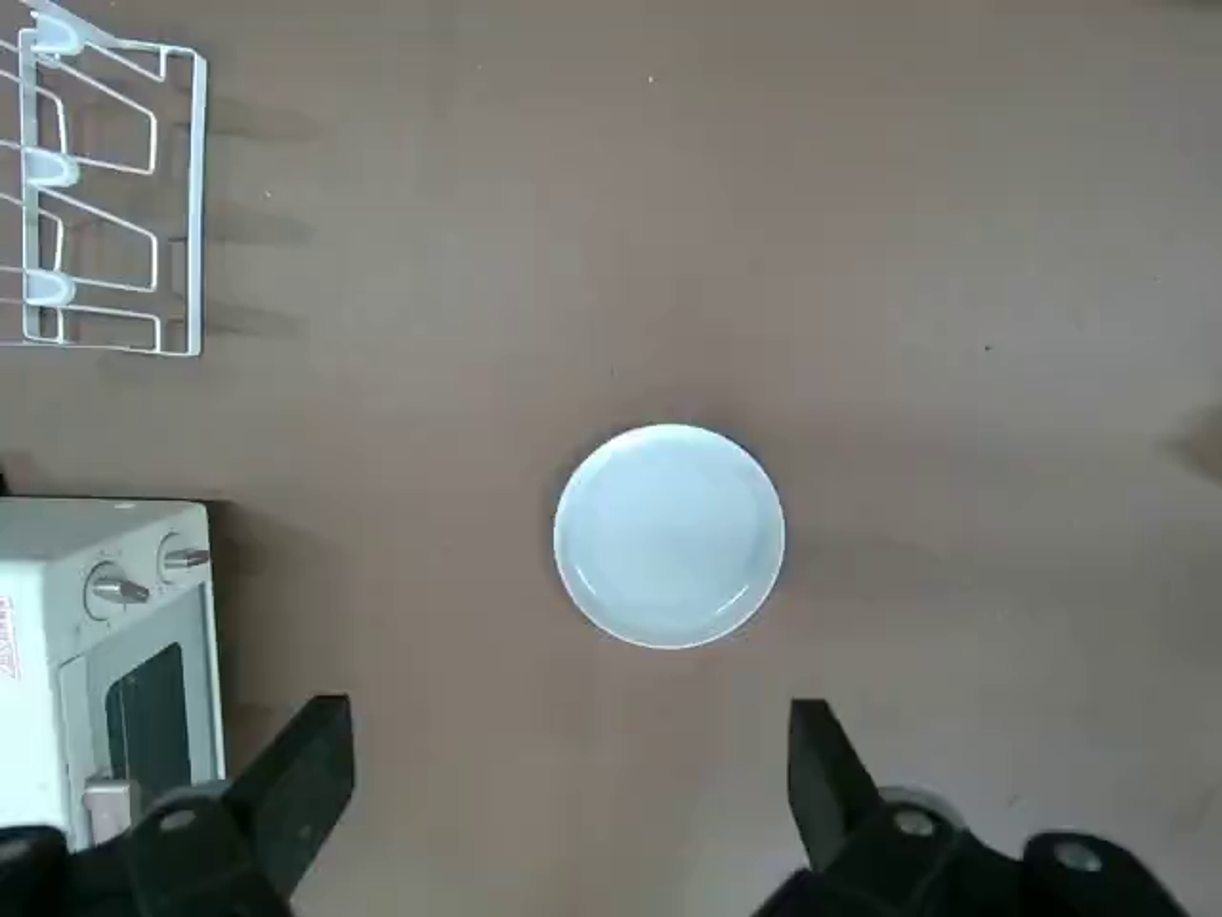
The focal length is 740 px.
Any idea how wide the plate at pixel [669, 539] is?
184 mm
Which object, the plate at pixel [669, 539] or the white toaster oven at pixel [107, 625], has more distance to the camera?
The plate
